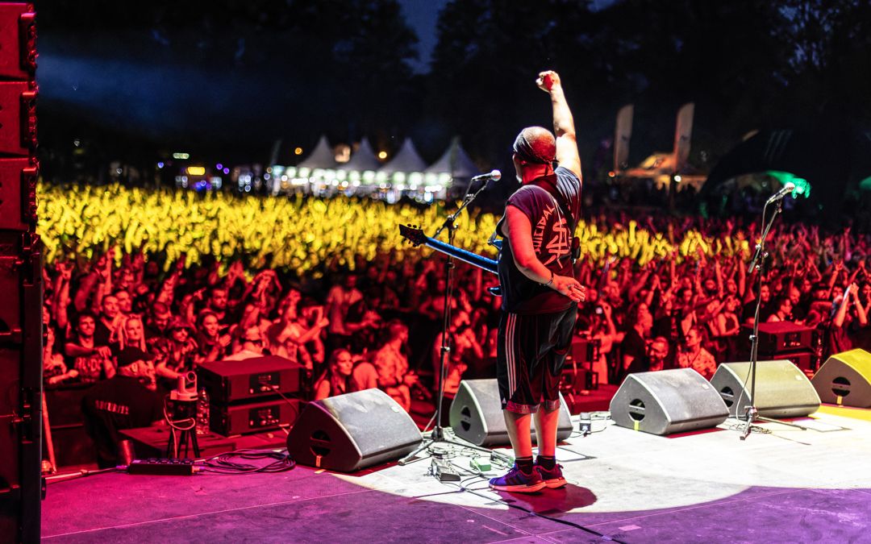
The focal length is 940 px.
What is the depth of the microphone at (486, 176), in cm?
482.8
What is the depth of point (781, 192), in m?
5.84
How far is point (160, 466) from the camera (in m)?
4.47
